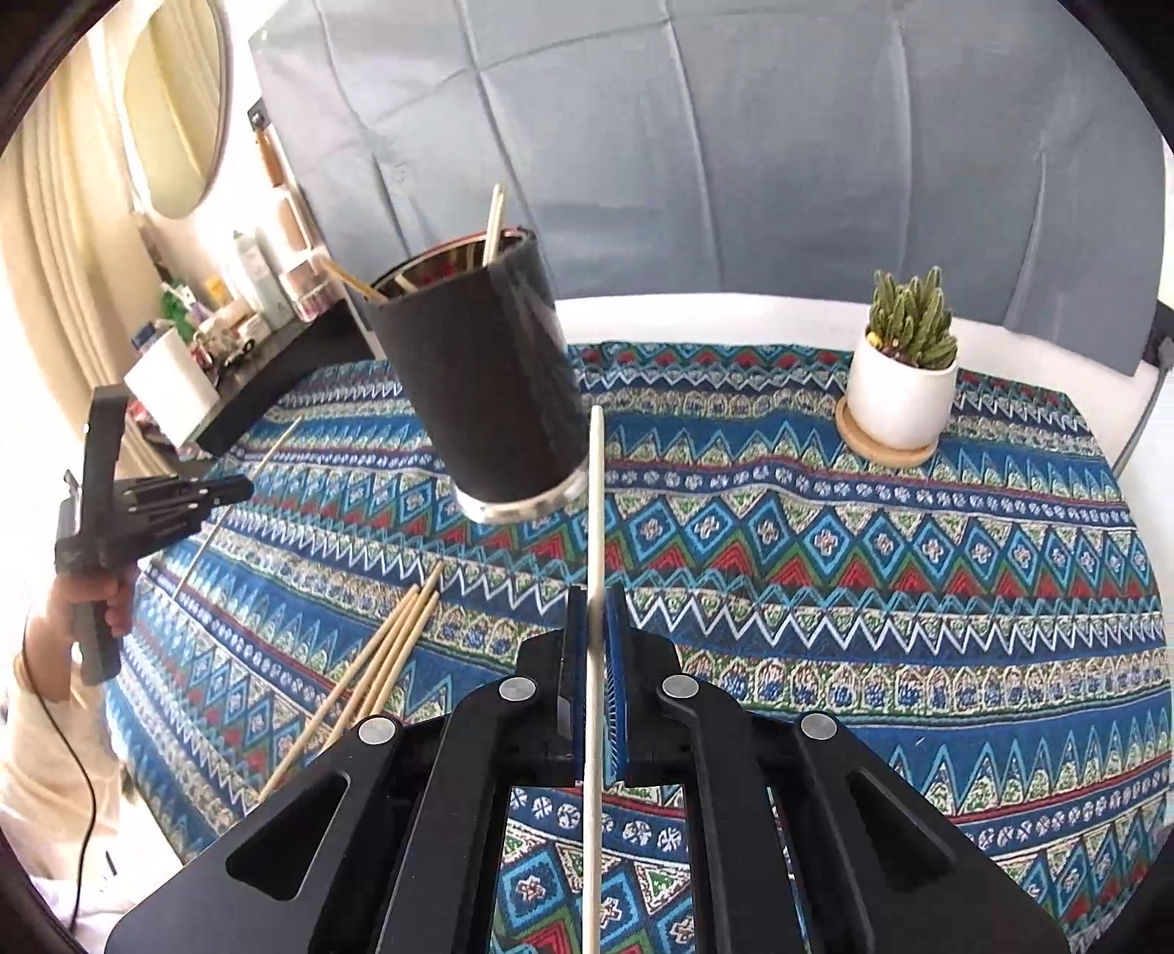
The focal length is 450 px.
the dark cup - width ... 94 mm
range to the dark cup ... 214 mm
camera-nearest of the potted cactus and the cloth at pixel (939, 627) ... the cloth
